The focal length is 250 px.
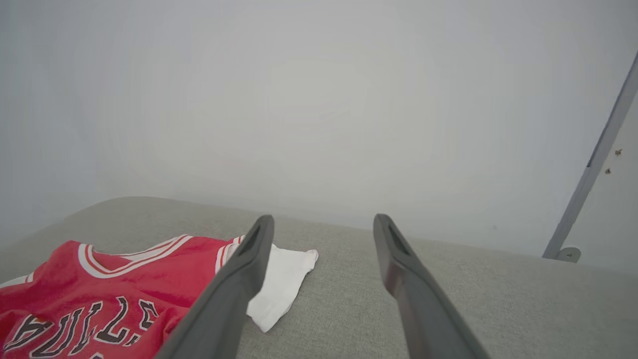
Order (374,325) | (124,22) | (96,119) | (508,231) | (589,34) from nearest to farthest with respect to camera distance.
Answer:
(374,325) → (589,34) → (508,231) → (124,22) → (96,119)

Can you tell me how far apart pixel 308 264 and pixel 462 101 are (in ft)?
1.233

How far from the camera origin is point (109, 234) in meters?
0.429

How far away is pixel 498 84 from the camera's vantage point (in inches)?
15.83

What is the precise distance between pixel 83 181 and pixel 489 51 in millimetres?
1234

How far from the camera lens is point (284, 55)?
481 mm

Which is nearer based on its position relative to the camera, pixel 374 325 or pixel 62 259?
pixel 374 325

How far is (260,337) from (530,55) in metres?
0.539

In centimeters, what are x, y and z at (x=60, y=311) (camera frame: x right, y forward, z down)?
(-28.7, 26.1, 14.7)

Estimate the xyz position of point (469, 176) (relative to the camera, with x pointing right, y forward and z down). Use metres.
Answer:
(0.293, 0.475, -0.005)

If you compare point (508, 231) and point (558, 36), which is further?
point (508, 231)

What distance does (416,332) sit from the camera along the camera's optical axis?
65 millimetres

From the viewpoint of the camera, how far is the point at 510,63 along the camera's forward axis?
0.385 m

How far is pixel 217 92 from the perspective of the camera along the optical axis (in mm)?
557

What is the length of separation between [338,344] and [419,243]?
21.5 cm

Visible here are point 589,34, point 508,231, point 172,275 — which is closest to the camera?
point 172,275

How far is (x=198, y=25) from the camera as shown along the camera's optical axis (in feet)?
1.663

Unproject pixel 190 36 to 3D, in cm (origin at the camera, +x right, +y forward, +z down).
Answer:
(-27.0, 52.2, -30.6)

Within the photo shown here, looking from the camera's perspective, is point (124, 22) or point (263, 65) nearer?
point (263, 65)

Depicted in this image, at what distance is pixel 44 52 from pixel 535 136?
125.2 centimetres

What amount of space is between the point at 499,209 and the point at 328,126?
0.376 m

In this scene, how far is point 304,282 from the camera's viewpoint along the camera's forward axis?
1.002 feet

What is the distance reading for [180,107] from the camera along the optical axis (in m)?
0.605
